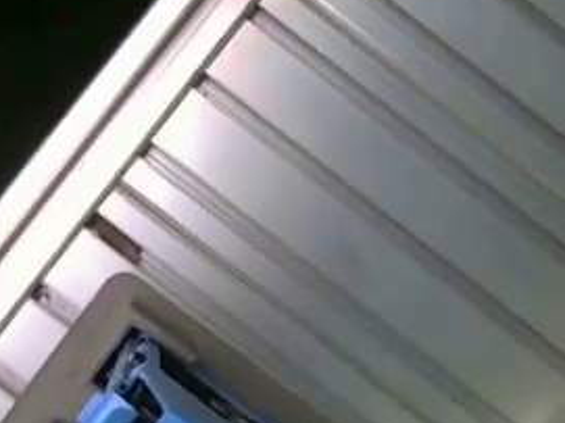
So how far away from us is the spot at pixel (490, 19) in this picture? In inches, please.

16 inches

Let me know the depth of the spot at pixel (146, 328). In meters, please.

0.34 meters

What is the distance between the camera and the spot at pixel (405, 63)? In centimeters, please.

39 centimeters

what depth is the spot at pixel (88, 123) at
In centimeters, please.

36 centimeters

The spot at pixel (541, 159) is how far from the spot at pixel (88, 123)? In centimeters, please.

21 centimeters

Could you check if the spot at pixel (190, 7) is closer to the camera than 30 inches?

yep

